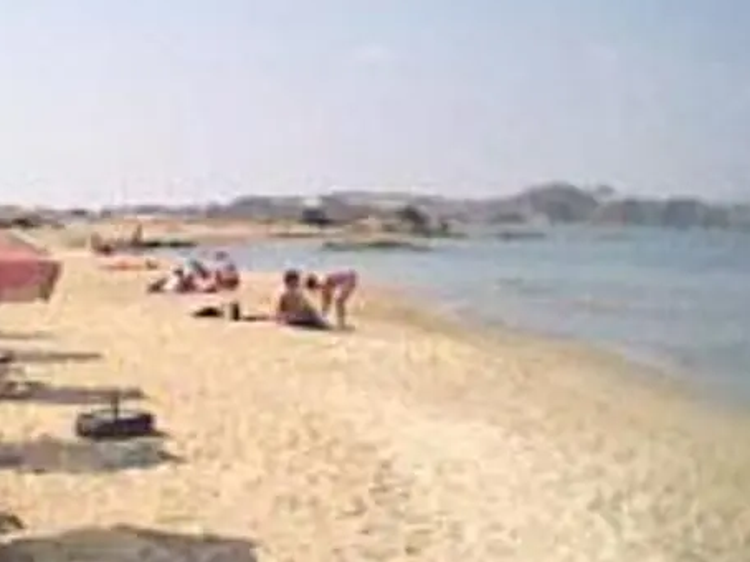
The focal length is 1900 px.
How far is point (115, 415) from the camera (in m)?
7.32
